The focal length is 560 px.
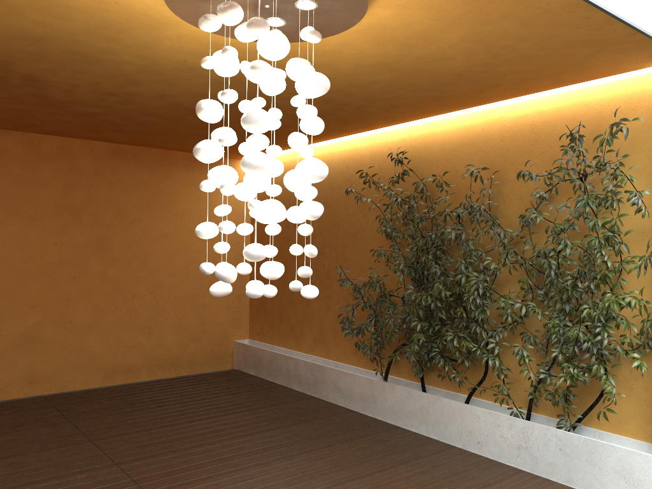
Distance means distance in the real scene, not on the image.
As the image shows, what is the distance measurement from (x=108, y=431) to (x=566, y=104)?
4890 millimetres

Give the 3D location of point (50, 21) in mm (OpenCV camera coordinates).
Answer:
(-1571, -1269, 3220)

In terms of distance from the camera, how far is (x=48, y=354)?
6.54 m

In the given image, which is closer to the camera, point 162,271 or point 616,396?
point 616,396

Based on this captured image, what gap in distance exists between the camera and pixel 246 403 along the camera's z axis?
623 cm

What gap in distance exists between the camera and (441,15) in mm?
3060

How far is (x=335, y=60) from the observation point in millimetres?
3806

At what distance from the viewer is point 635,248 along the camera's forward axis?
4.04m

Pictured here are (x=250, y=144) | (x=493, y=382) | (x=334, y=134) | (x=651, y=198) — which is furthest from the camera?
(x=334, y=134)

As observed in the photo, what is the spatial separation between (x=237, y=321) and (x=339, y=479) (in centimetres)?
417

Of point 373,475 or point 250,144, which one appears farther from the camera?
point 373,475

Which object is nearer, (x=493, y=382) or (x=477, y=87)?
(x=477, y=87)

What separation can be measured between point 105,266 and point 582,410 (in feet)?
17.9

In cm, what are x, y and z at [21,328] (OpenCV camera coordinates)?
(-343, 94, 636)

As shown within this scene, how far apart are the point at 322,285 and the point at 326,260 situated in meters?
0.32

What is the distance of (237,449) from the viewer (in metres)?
4.81

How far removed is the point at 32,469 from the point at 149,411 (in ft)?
5.34

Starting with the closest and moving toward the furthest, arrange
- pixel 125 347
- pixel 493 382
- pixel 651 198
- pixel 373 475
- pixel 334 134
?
pixel 651 198
pixel 373 475
pixel 493 382
pixel 334 134
pixel 125 347

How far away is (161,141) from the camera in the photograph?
6.84 meters

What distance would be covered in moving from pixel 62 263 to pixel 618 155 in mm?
5869

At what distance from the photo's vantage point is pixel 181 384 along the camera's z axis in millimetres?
7020

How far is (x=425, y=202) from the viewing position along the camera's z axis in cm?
560

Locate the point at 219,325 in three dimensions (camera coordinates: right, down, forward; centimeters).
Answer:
(-149, 113, 791)
